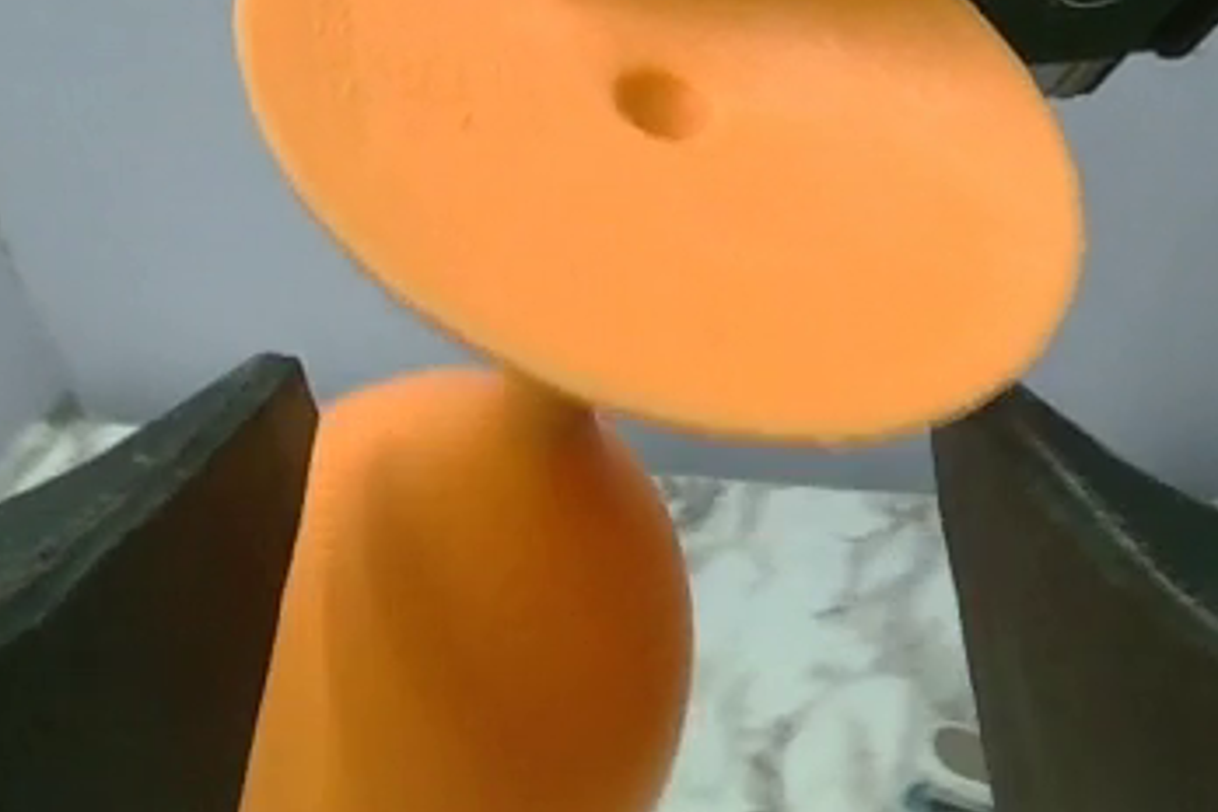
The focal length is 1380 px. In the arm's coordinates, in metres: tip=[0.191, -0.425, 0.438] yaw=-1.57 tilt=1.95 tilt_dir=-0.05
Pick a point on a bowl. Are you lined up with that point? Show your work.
Bowl: pixel (463, 705)
Going straight down, the gripper lands at: (621, 387)
Offset right in the picture ≈ -0.020 m
Offset up in the picture ≈ -0.019 m
Picture right, in the arm's axes = (cos(yaw), sin(yaw)) = (cos(-1.57), sin(-1.57)) = (0.001, -1.000)
Picture up, in the arm's axes = (-sin(yaw), cos(yaw)) = (1.000, 0.001)
Move = offset right × picture right + offset up × picture up = -0.020 × (0.001, -1.000) + (-0.019) × (1.000, 0.001) = (-0.019, 0.020) m
Target = tip + move = (0.191, -0.425) + (-0.019, 0.020) = (0.172, -0.405) m
Length of the move = √((-0.019)² + 0.020²) = 0.028 m
Lined up (within 0.02 m)? 0.028 ≥ 0.02, so no
